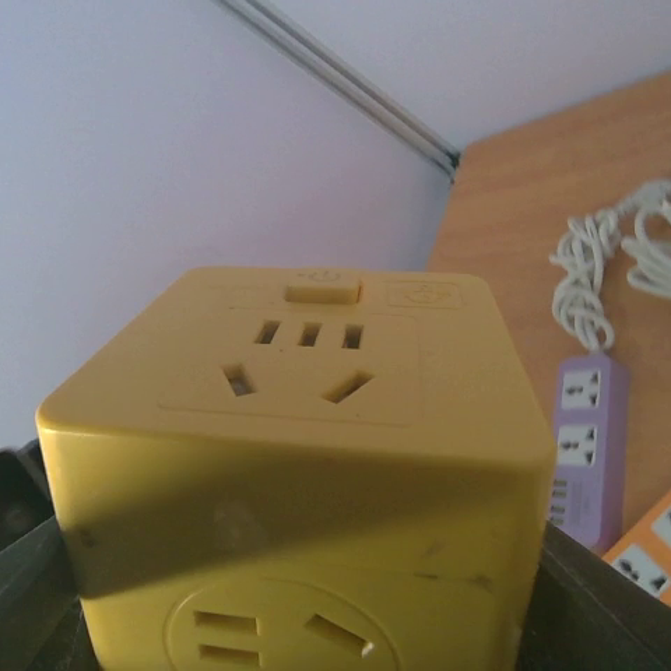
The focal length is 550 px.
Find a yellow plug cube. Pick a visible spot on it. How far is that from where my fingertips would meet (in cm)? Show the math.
Where the fingertips would meet: at (301, 526), depth ≈ 9.5 cm
Yellow plug cube: at (299, 464), depth ≈ 6.0 cm
Forward = object depth - fingertip depth = 6.0 - 9.5 = -3.5 cm
Right of the fingertips ≈ 0.0 cm
Down from the fingertips ≈ -1.9 cm
Straight-line distance = √(forward² + right² + down²) = √((-3.5)² + 0.0² + (-1.9)²) = 4.0 cm
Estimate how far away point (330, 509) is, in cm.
6.2
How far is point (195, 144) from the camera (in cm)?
67.0
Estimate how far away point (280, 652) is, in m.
0.07
